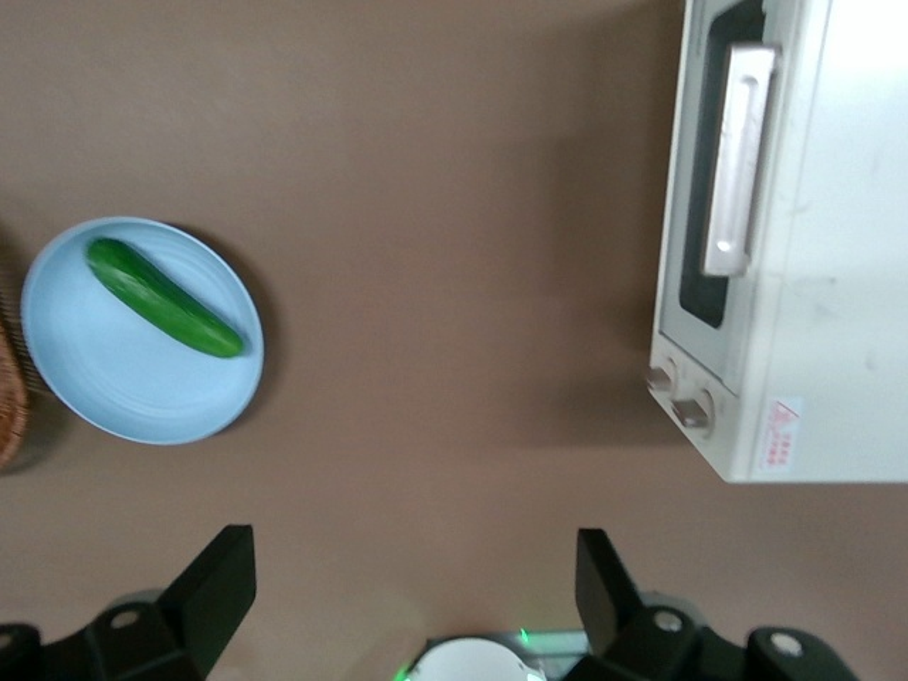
The alignment correction needed for the silver handle @ (x=752, y=63) in the gripper's frame is 175 mm right and 190 mm up.
From the look of it, the silver handle @ (x=752, y=63) is 307 mm from the camera.
